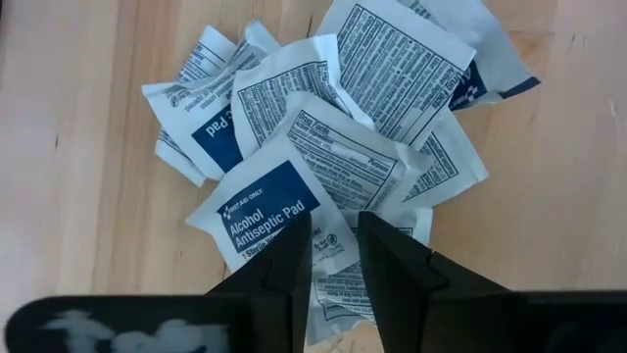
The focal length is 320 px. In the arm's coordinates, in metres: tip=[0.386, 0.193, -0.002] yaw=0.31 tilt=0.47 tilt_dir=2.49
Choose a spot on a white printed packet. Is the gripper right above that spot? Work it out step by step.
White printed packet: at (404, 59)
Where the gripper would land: (342, 230)
Error right in the image: about 0.021 m
Error up in the image: about 0.054 m
Image right, in the arm's axes = (cos(yaw), sin(yaw)) = (cos(0.31), sin(0.31)) = (0.952, 0.305)
Image up, in the arm's axes = (-sin(yaw), cos(yaw)) = (-0.305, 0.952)
Move = error right * image right + error up * image up = 0.021 * (0.952, 0.305) + 0.054 * (-0.305, 0.952) = (0.004, 0.058) m
New position = tip + move = (0.386, 0.193) + (0.004, 0.058) = (0.390, 0.251) m
Distance to move = sqrt(0.004^2 + 0.058^2) = 0.058 m
Lined up (within 0.02 m)? 0.058 >= 0.02, so no
